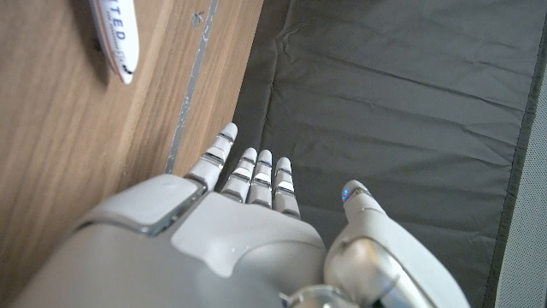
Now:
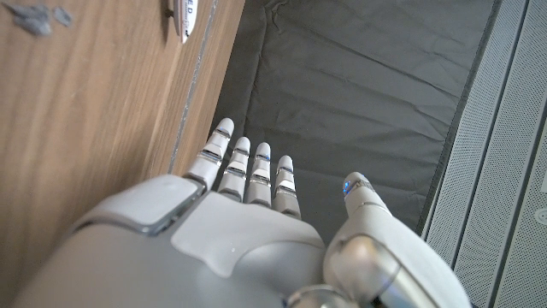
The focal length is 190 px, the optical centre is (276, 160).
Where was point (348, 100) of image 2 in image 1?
[376, 126]
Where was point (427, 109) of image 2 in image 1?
[481, 129]
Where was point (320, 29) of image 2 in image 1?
[337, 52]
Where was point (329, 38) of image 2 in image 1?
[348, 60]
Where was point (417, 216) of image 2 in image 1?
[486, 266]
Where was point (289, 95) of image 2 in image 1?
[306, 126]
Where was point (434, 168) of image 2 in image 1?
[502, 200]
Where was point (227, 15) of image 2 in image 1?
[230, 49]
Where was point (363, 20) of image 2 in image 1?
[386, 37]
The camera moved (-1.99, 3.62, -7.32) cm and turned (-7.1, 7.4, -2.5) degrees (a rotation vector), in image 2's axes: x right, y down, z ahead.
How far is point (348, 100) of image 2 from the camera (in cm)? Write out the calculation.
Same point in image 1: (376, 126)
Lens distortion: small
With the camera's turn undone = (376, 126) rotated by (7.1, -7.4, 2.5) degrees = (351, 108)
Shift in y = 108 - 100 = 8 px, too small to triangulate
Estimated depth ≈ 62.2 cm
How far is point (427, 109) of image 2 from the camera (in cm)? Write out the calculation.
Same point in image 1: (481, 129)
Lens distortion: small
With the camera's turn undone = (481, 129) rotated by (7.1, -7.4, 2.5) degrees = (439, 117)
Shift in x = 439 - 427 = 12 px
Pixels from centre = 439 - 276 = 163 px
Depth = (focal length × move right - pixels from centre × move ahead) / shift = (190 × (-1.99) - 163 × (-7.32)) / 12 = (-378.1 - (-1193.16)) / 12 = 815.06 / 12 = 67.9 cm
